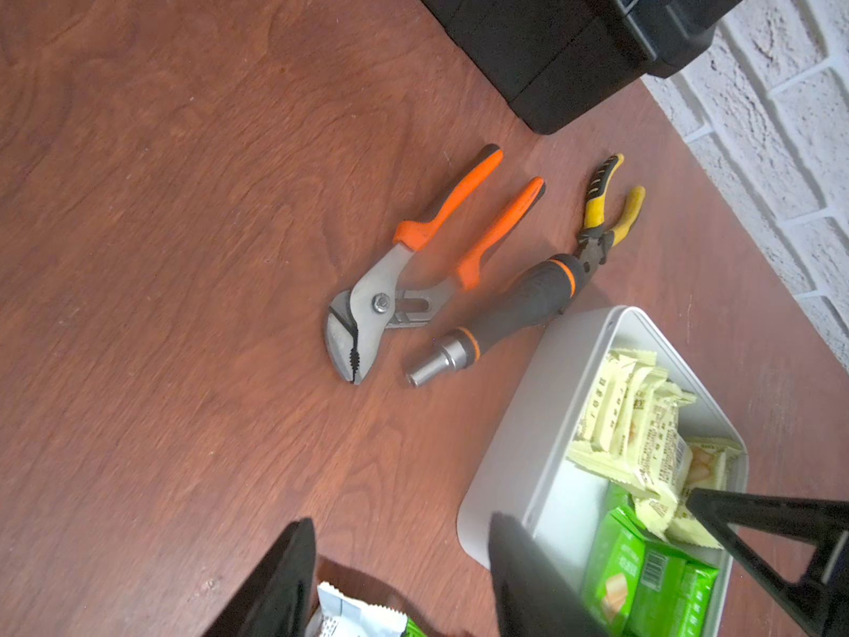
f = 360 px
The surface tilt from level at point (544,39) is 86 degrees.
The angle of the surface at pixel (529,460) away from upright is 1 degree.
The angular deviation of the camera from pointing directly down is 30 degrees.
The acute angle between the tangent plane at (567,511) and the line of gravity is 89 degrees.
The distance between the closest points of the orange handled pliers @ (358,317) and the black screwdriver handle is 0.015 m.
